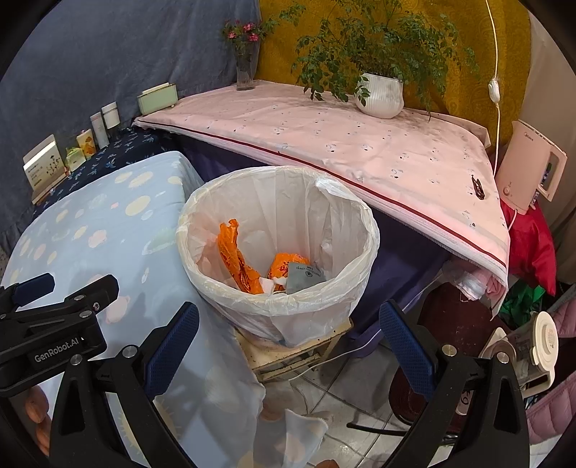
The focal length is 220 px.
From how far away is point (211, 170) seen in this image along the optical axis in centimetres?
81.0

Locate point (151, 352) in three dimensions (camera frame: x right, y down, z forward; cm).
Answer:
(-5.0, 4.0, 6.2)

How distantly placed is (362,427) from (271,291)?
28.63 inches

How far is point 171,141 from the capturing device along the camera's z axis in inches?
29.90

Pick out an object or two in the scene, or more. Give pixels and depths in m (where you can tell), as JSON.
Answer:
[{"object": "white plastic liner", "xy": [323, 230], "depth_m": 0.368}, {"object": "flower vase", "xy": [247, 72], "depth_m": 0.889}, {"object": "grey packet", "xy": [305, 277], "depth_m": 0.388}, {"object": "pink appliance", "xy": [532, 166]}, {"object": "white plant pot", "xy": [381, 97], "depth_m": 0.497}, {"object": "pink-covered shelf", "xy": [352, 144], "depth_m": 0.382}]

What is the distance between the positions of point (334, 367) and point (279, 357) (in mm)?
532

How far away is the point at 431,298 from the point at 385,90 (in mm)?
599

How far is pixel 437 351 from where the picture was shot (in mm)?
62

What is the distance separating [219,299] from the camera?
0.19 metres

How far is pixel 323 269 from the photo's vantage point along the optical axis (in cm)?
40.5

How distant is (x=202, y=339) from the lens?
0.612 ft

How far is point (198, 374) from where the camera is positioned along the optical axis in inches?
6.18

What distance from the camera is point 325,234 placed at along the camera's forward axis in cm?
36.9

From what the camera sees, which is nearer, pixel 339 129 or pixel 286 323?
pixel 286 323

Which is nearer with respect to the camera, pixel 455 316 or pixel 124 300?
pixel 124 300

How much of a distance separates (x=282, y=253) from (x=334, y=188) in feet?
0.62

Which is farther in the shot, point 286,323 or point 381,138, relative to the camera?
point 381,138

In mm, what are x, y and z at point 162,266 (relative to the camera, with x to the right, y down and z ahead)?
(-150, 29, 233)
